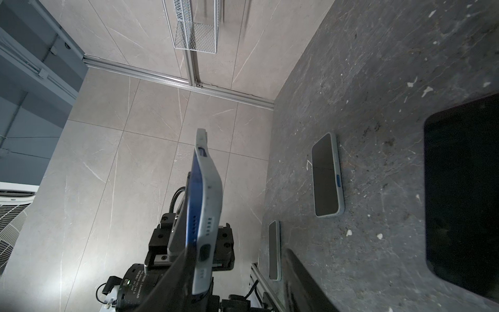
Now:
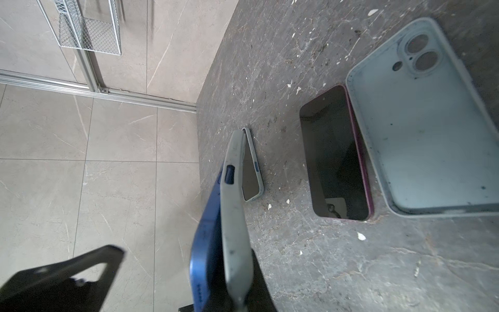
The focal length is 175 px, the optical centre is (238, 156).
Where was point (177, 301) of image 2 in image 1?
[228, 286]
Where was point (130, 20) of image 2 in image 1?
[227, 21]
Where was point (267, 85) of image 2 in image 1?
[371, 83]
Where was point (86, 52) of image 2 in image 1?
[190, 52]
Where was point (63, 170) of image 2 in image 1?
[163, 147]
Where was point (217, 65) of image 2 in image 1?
[304, 61]
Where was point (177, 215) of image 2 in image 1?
[240, 206]
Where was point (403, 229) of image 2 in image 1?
out of view
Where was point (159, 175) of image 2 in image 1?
[231, 165]
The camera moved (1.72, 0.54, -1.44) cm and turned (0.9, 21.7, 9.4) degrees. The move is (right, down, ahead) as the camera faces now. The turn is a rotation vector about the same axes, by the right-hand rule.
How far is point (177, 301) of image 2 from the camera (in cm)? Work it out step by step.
Same point in image 1: (228, 286)
Lens distortion: small, but non-square pixels can throw off triangulation
Estimated depth ≈ 68.5 cm
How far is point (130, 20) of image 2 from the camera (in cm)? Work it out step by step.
Same point in image 1: (227, 21)
Lens distortion: small, but non-square pixels can throw off triangulation
Estimated depth ≈ 52.5 cm
